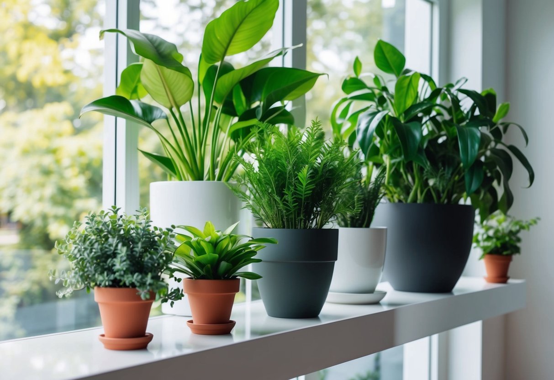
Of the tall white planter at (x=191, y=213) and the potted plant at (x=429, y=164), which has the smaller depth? the tall white planter
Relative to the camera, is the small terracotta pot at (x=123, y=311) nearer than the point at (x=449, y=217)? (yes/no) yes
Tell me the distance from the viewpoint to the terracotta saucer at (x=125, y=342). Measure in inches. roughly 46.4 in
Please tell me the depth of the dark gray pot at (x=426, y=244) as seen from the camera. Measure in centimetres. roughly 176.4 cm
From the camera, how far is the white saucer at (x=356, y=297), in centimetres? roughly 159.5 cm
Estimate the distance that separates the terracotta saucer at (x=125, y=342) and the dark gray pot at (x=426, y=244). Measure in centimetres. roughly 82.2 cm
